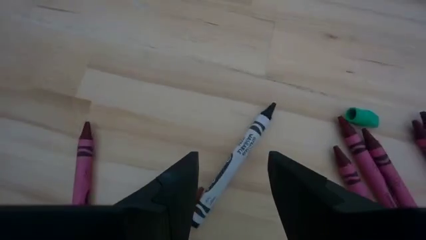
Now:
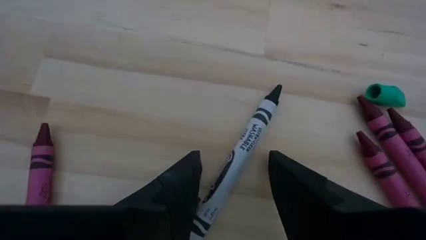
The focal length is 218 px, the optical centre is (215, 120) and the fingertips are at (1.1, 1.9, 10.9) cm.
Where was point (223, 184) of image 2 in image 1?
[222, 179]
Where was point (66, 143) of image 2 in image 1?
[103, 138]
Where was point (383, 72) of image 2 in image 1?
[364, 97]
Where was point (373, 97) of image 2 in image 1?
[351, 118]
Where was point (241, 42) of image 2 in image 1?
[247, 65]
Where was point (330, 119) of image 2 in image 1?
[313, 134]
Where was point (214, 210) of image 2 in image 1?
[213, 198]
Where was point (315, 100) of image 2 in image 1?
[303, 117]
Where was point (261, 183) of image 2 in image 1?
[254, 181]
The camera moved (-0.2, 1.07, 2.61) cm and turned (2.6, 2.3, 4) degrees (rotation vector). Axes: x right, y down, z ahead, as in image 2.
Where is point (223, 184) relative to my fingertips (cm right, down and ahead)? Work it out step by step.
Match in image 1: (222, 179)
Lens distortion: small
Without the rotation = (222, 179) rotated by (-2.6, -2.3, -4) degrees = (218, 189)
Disparity in x = 218 - 223 = -5 px, too small to triangulate
Depth ≈ 9.6 cm
Right of the camera = (x - centre x) * depth / focal length = (223 - 215) * 9.6 / 218 = 0.4 cm
Down from the camera = (y - centre y) * depth / focal length = (184 - 120) * 9.6 / 218 = 2.8 cm
Offset = (right, down, depth) - fingertips = (0.4, 2.8, 9.6) - (1.1, 1.9, 10.9) = (-0.7, 0.9, -1.3) cm
Between the fingers? yes
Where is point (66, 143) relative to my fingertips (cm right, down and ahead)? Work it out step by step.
Match in image 1: (103, 138)
Lens distortion: small
Without the rotation = (103, 138) rotated by (-2.6, -2.3, -4) degrees = (93, 157)
Disparity in x = 93 - 66 = 27 px
Pixels from centre = 93 - 215 = -122 px
Depth = (focal length * move right - pixels from centre * move ahead) / disparity = (218 * (-0.2) - (-122) * 2.61) / 27 = (-43.6 - (-318.42)) / 27 = 274.82 / 27 = 10.2 cm
Right of the camera = (x - centre x) * depth / focal length = (66 - 215) * 10.2 / 218 = -7.0 cm
Down from the camera = (y - centre y) * depth / focal length = (143 - 120) * 10.2 / 218 = 1.1 cm
Offset = (right, down, depth) - fingertips = (-7.0, 1.1, 10.2) - (1.1, 1.9, 10.9) = (-8.1, -0.8, -0.7) cm
Between the fingers? no
